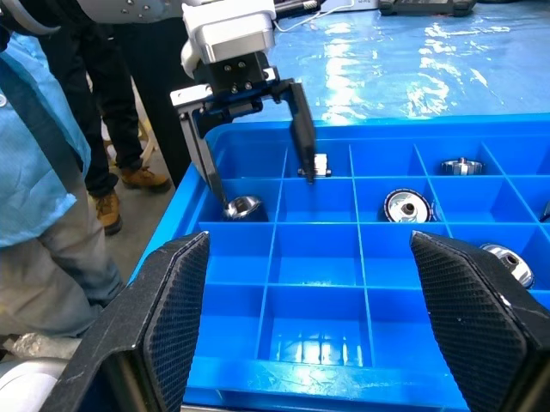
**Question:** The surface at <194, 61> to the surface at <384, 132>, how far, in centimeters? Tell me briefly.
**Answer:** Measured in 3D, the distance from the surface at <194, 61> to the surface at <384, 132> is 15.7 centimeters.

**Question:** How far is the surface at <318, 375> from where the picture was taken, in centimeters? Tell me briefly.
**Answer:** From the viewpoint of this photo, the surface at <318, 375> is 13.6 centimeters away.

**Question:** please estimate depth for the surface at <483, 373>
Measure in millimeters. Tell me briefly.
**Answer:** Looking through the camera, the surface at <483, 373> is about 70 millimeters away.

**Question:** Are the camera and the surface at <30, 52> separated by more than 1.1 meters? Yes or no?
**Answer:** no

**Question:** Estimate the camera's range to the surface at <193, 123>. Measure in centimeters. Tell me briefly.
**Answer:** The camera is separated from the surface at <193, 123> by 23.8 centimeters.

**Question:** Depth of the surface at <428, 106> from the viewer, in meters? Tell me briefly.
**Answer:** Looking through the camera, the surface at <428, 106> is about 0.408 meters away.

